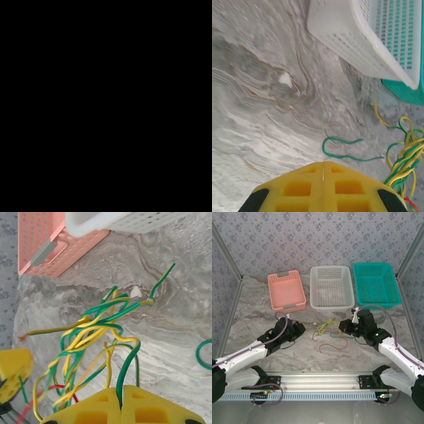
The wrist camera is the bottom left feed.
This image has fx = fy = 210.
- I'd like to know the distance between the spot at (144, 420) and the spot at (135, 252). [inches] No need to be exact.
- 11 in
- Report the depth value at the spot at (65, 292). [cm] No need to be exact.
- 45 cm
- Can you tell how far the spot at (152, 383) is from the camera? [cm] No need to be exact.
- 26 cm
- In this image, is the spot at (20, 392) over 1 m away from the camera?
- no
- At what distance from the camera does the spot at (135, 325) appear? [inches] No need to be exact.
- 11 in
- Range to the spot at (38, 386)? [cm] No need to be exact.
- 50 cm
